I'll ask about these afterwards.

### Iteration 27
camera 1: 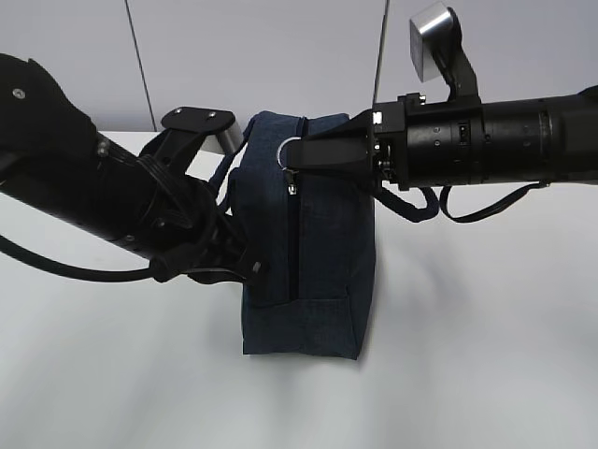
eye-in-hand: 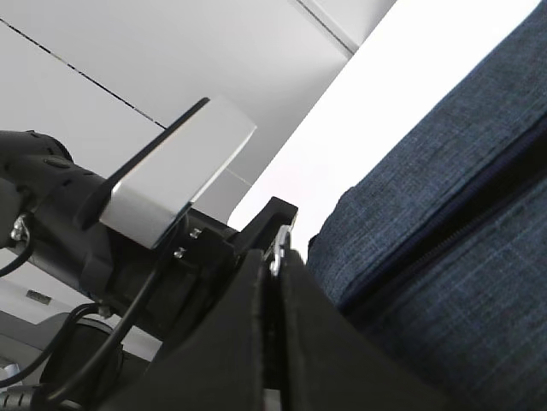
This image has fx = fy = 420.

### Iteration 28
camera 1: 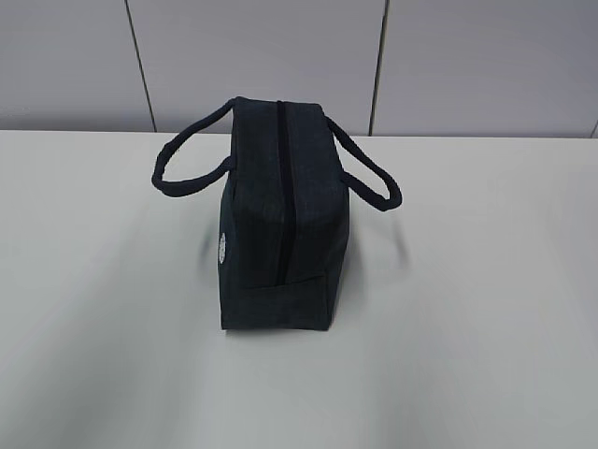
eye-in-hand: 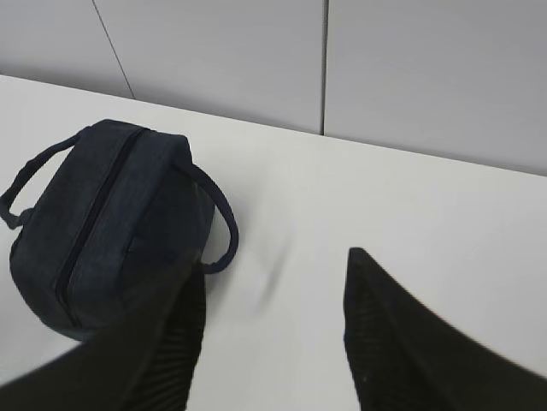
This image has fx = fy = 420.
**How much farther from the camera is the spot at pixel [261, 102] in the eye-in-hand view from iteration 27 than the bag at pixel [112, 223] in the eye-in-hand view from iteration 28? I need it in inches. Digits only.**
20.7

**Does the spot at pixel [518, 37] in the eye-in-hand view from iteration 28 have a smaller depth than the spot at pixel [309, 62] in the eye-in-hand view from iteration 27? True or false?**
true

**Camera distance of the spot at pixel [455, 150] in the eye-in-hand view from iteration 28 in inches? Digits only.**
25.3

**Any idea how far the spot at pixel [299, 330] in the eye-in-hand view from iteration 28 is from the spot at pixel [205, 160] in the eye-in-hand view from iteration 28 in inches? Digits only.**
13.0

